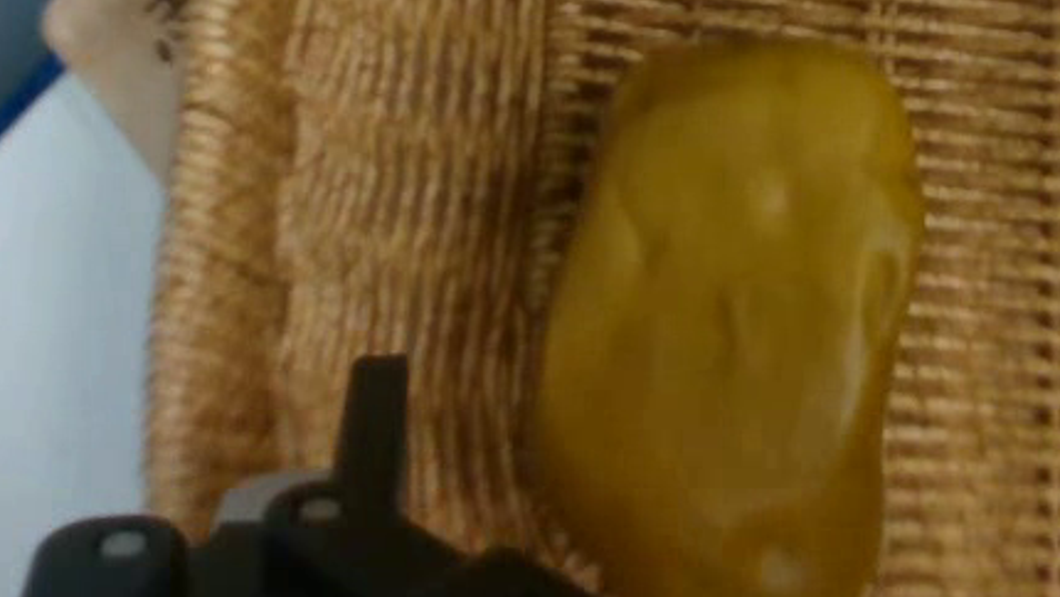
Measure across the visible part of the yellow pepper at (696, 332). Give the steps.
Actual size ≈ 5.0 cm
Edges: (545, 311), (894, 360)
Apparent size = √((894 − 545)² + (360 − 311)²) = 352 px
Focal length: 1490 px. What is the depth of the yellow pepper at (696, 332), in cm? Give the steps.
Depth = focal length × actual size ÷ apparent size = 1490 × 5.0 ÷ 352 = 21.2 cm
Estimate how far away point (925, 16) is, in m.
0.258
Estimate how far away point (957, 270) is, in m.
0.248
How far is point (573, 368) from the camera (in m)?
0.216
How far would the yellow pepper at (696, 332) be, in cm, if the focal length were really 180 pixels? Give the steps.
Depth = focal length × actual size ÷ apparent size = 180 × 5.0 ÷ 352 = 2.6 cm
